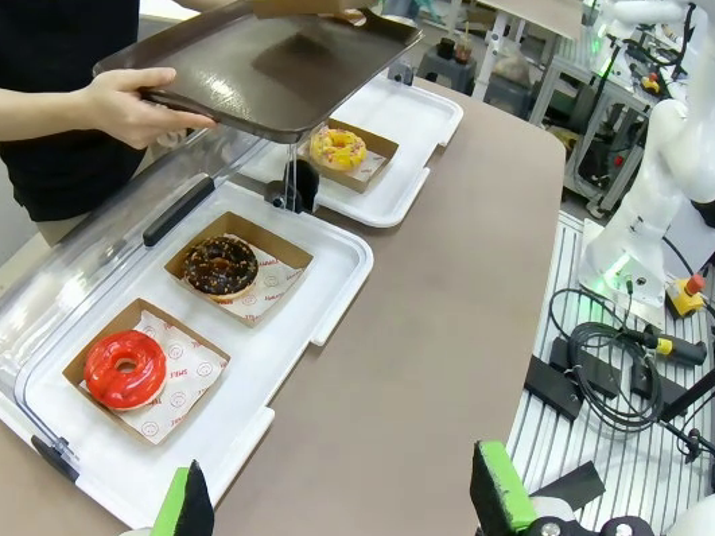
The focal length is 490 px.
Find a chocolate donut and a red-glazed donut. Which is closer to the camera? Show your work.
Chocolate donut: pixel (220, 267), depth ≈ 59.7 cm
Red-glazed donut: pixel (124, 368), depth ≈ 50.8 cm
Depths: 50.8 < 59.7
Answer: red-glazed donut
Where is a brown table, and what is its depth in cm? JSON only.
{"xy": [404, 395], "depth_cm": 55.1}
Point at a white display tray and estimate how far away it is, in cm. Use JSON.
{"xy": [311, 307], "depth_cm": 59.9}
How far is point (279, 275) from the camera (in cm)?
62.4
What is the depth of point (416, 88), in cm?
92.9
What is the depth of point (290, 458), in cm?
49.7
